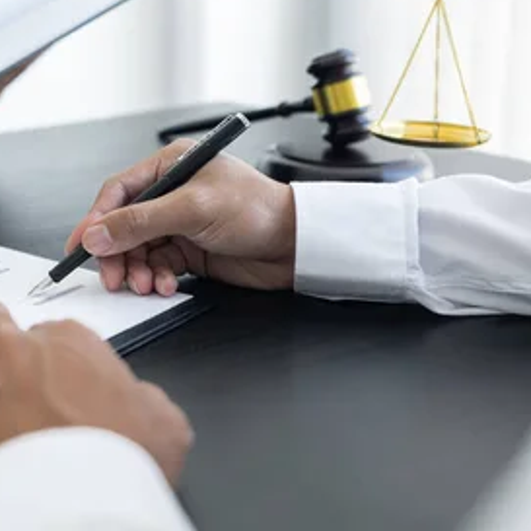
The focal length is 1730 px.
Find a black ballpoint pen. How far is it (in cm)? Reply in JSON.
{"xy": [160, 187], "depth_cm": 91.8}
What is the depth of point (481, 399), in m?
0.773
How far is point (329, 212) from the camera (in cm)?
90.8
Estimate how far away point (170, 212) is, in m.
0.893
